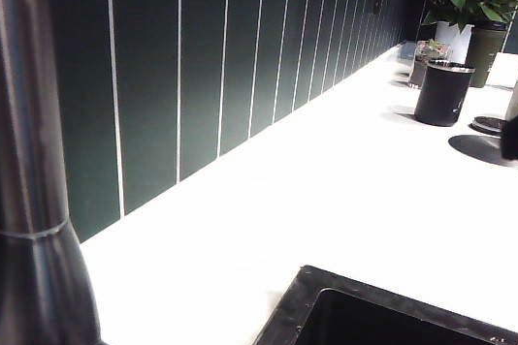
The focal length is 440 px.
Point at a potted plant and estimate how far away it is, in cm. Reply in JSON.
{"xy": [463, 2], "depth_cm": 132.9}
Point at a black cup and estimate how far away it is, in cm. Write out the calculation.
Position in the image: (447, 79)
Edge pixels: (422, 87), (464, 99)
Apparent span = sqrt((464 - 422)^2 + (99 - 87)^2) = 44 px
Real span: about 7.9 cm
Depth = focal length * real span / apparent span = 440 * 7.9 / 44 = 79.0 cm
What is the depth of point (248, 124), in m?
0.508
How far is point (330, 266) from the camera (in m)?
0.402
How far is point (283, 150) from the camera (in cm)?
61.8
